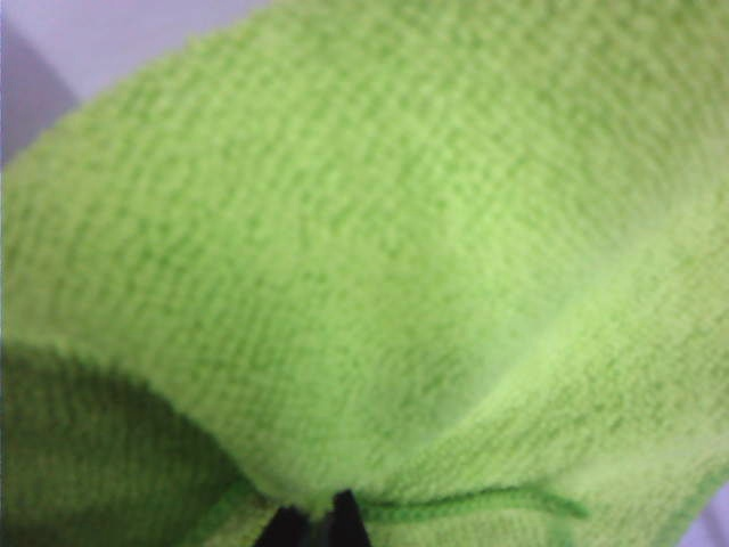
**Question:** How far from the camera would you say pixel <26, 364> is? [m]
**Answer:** 0.07 m.

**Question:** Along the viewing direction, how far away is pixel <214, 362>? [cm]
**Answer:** 8 cm.

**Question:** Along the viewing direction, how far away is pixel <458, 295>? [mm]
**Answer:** 78 mm.

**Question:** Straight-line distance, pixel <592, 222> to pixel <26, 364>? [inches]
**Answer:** 3 in.

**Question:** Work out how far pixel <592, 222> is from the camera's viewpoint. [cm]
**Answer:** 8 cm.

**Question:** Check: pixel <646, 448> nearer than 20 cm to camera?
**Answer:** Yes.

